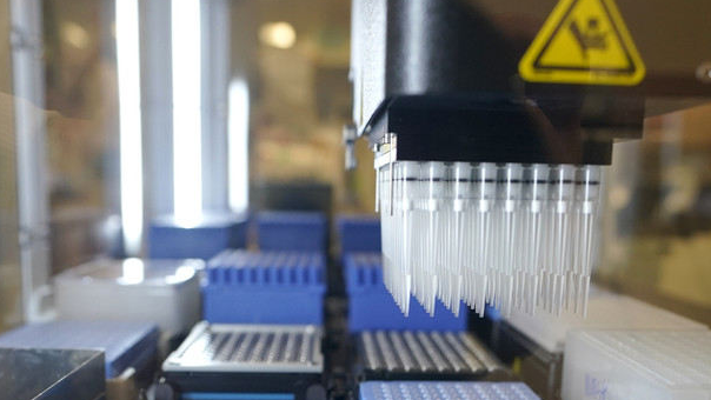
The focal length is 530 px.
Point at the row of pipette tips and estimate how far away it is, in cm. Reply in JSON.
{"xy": [487, 234], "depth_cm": 21.1}
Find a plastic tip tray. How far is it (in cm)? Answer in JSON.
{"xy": [425, 354], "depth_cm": 29.1}
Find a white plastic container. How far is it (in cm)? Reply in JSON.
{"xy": [596, 320], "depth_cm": 28.5}
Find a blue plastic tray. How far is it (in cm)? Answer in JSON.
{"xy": [88, 338], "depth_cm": 29.5}
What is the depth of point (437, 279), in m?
0.215
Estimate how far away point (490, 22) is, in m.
0.170
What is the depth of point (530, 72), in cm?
17.3
